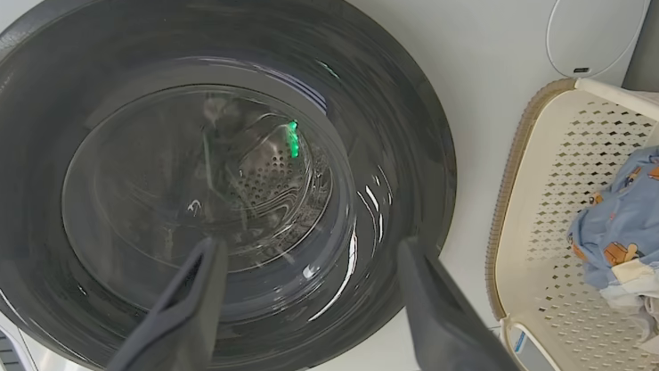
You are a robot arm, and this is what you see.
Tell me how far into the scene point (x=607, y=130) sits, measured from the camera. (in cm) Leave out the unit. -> 45.5
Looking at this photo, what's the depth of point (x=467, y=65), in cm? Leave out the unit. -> 41.7
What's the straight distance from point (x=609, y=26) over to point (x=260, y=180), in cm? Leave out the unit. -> 37.4
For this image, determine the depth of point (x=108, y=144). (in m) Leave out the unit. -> 0.388
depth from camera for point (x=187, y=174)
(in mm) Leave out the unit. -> 459
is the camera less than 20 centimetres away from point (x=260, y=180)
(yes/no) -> no
